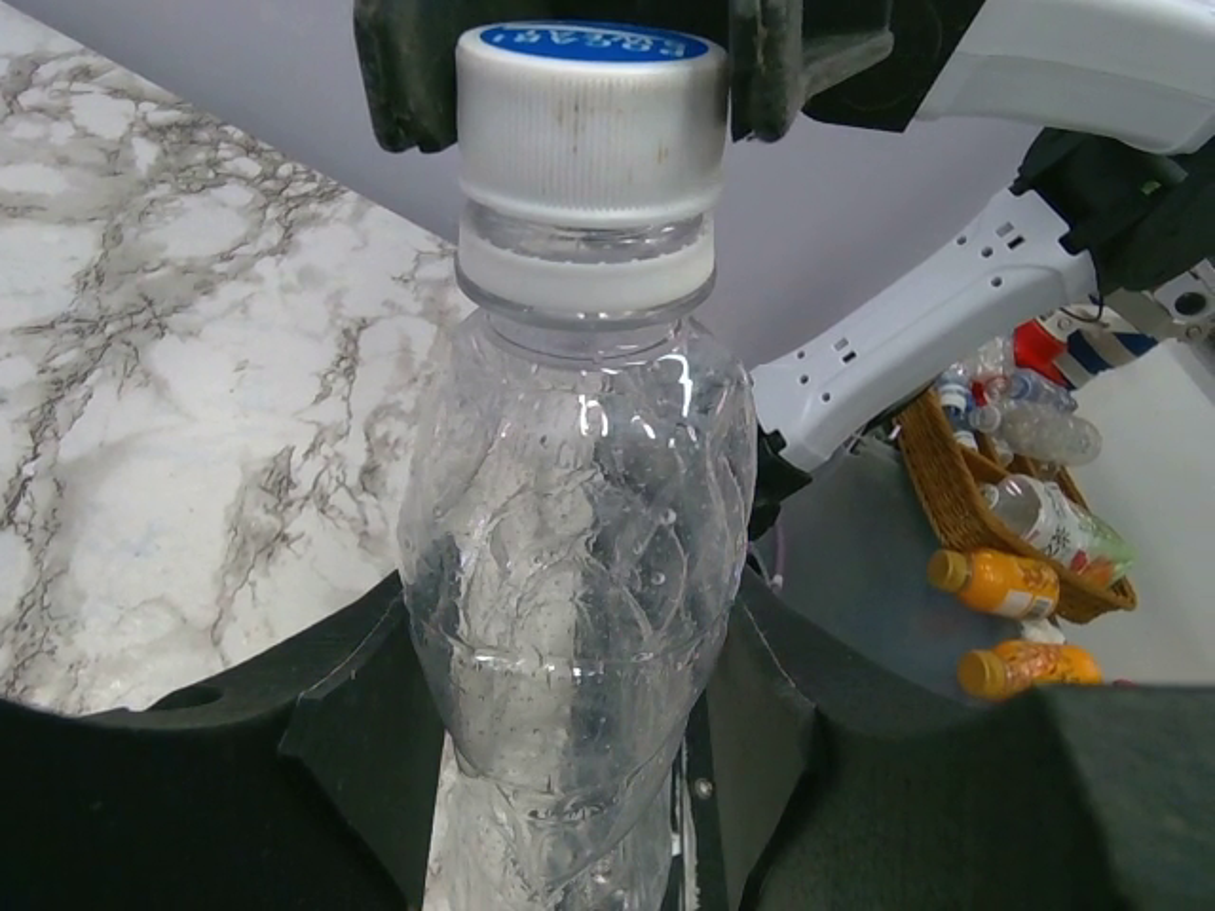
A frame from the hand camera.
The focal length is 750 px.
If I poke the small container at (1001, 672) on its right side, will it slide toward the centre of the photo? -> Yes.
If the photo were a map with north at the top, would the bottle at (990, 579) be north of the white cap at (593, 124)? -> No.
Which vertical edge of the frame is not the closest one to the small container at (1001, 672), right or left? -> Left.
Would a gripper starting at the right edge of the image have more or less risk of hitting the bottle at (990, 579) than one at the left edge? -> More.
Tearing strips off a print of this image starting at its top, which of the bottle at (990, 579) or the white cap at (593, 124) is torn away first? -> The white cap.
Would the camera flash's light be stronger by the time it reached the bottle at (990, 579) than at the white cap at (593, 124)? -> No.
